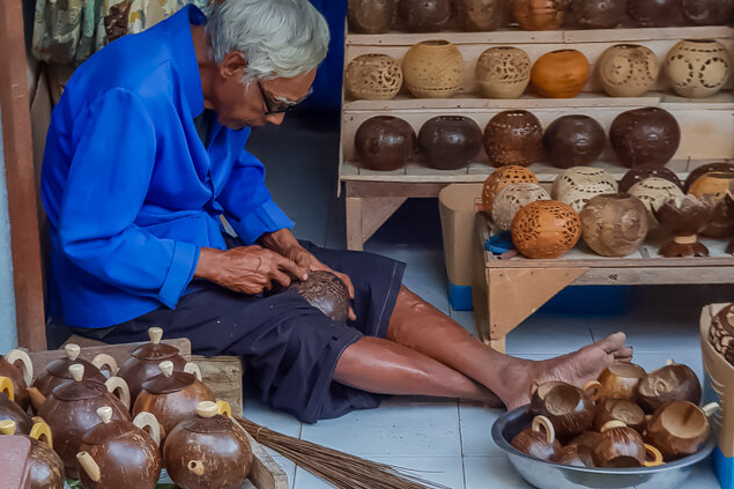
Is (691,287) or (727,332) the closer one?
(727,332)

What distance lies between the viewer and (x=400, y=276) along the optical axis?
148 inches

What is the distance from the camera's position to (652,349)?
388 centimetres

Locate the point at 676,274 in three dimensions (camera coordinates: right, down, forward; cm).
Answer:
(106, 10, 371)

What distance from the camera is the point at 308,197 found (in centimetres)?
576

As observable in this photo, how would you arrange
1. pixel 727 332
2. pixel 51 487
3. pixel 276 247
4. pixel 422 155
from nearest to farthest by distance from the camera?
pixel 51 487, pixel 727 332, pixel 276 247, pixel 422 155

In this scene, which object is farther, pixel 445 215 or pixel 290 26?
pixel 445 215

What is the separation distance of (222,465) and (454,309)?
208 centimetres

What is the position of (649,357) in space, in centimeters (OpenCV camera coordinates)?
(99, 40, 381)

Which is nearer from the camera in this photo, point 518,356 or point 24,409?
point 24,409

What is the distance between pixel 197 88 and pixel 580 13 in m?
2.31

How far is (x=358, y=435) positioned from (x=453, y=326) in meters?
0.52

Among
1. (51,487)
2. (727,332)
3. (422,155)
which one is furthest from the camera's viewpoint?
(422,155)

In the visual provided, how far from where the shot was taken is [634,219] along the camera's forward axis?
365 centimetres

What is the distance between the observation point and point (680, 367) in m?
3.07

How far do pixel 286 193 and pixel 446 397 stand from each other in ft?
8.24

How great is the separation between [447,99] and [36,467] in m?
3.03

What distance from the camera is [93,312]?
10.9 feet

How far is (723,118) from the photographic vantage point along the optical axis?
470 centimetres

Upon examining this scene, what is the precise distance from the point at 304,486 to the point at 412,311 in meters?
0.84

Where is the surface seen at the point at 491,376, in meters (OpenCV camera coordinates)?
(0.39, 0.41, 3.39)

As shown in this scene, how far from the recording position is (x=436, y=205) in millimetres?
5745

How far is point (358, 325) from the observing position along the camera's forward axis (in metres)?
3.77
